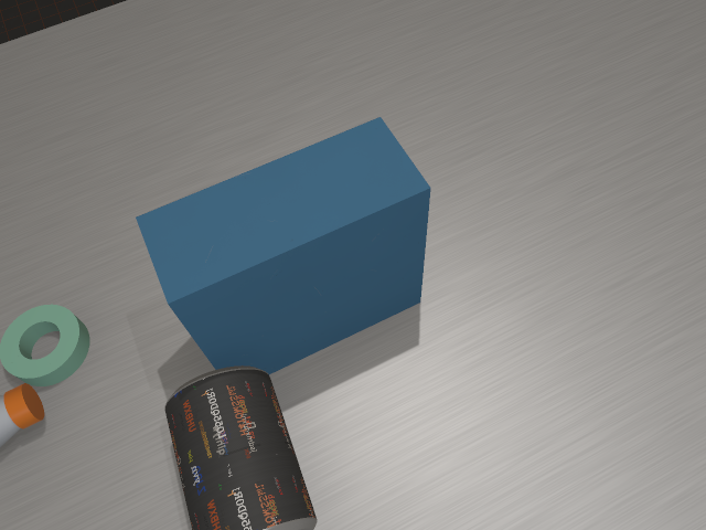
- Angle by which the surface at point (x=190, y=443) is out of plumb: 56°
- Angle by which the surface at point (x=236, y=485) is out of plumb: 88°
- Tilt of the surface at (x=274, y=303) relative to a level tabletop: 90°
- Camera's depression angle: 60°
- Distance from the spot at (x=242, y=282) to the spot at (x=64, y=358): 206mm
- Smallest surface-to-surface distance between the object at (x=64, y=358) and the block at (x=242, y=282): 93mm
